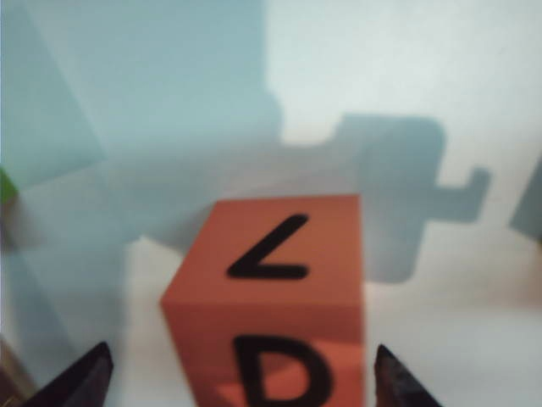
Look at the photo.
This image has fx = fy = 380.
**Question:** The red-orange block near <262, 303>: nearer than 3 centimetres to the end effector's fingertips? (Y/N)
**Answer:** Y

